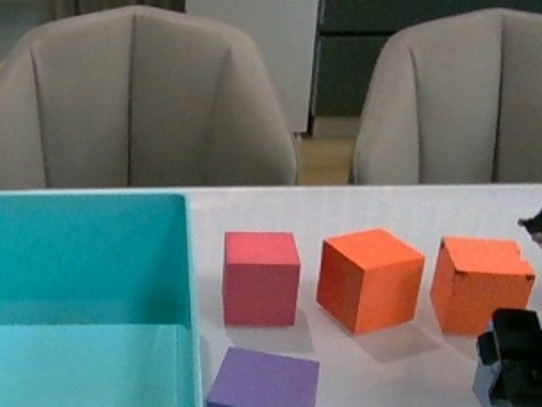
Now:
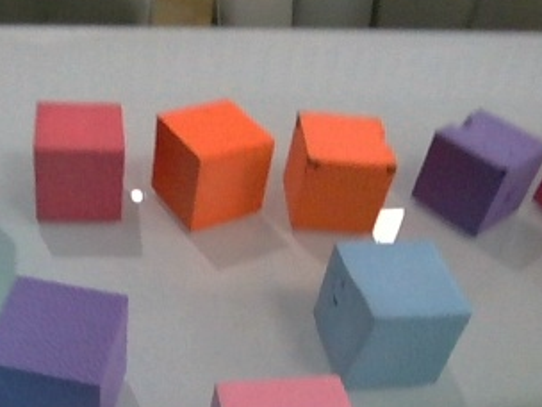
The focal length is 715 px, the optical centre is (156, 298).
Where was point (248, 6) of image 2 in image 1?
[381, 169]
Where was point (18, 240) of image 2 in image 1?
[210, 339]
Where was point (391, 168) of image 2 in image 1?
[530, 276]
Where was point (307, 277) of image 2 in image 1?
[461, 369]
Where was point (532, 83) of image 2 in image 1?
out of view
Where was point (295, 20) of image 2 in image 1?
[422, 180]
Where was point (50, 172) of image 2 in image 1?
[238, 283]
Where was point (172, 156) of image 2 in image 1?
[336, 272]
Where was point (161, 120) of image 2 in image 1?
[327, 243]
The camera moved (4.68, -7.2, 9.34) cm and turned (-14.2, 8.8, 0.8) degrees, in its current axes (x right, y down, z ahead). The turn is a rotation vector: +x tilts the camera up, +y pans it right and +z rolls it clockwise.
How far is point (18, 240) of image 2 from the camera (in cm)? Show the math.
Same point in image 1: (210, 339)
Lens distortion: small
Corrected for the turn = (210, 339) rotated by (14.2, -8.8, -0.8) degrees = (99, 160)
Parallax in x = 99 − 18 = 81 px
Pixels from centre = 99 − 156 = -57 px
Depth = (focal length × move right − pixels from centre × move ahead) / parallax = (715 × 4.68 − (-57) × 9.34) / 81 = (3346.2 − (-532.38)) / 81 = 3878.58 / 81 = 47.9 cm
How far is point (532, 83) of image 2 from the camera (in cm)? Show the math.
Same point in image 1: out of view, so can't triangulate
Estimated depth ≈ 71.0 cm
